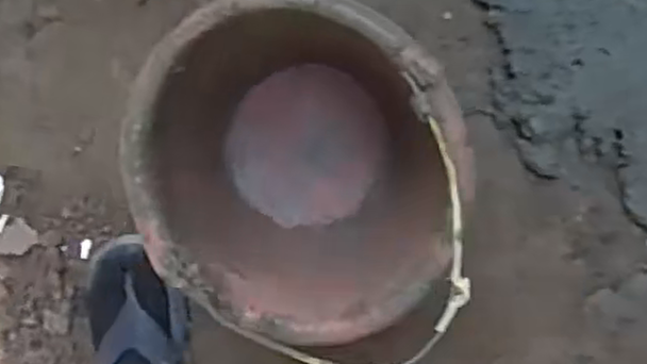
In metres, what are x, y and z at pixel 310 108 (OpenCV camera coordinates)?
(-0.014, -0.078, 0.781)

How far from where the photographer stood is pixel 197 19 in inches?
23.92

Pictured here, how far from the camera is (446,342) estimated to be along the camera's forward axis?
842 mm

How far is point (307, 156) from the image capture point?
793mm

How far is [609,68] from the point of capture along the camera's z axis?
762 millimetres

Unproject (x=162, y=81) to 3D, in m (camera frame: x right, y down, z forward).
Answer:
(-0.134, -0.084, 0.614)

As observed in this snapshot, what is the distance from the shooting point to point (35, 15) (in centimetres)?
82.5

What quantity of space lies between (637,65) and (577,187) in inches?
5.47

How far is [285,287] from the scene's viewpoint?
0.69m

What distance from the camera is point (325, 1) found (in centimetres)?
60.7

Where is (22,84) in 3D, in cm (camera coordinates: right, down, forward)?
(-34.0, -11.1, 83.4)

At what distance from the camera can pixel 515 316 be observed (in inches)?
32.49

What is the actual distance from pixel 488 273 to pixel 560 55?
0.24m

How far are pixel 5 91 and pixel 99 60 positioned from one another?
0.12 metres

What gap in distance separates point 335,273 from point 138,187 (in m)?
0.22

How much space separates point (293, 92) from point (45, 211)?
0.32 m

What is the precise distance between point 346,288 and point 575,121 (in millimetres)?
294

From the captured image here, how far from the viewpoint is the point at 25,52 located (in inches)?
32.71
